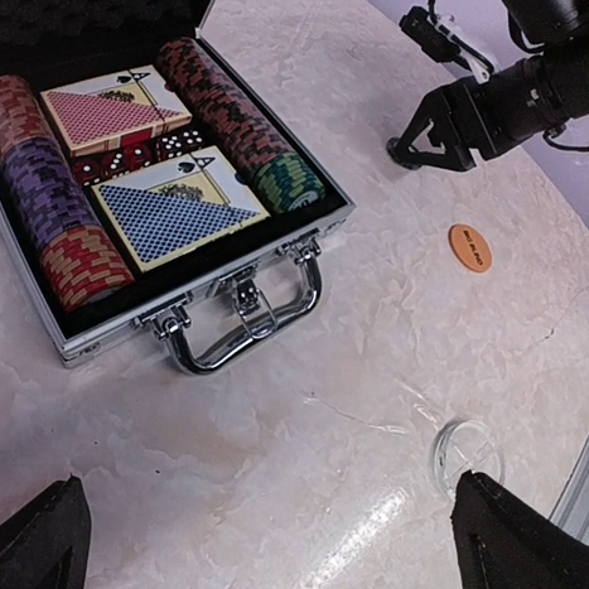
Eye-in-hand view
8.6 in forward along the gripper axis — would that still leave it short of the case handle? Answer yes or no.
no
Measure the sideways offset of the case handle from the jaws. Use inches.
left 0.3 in
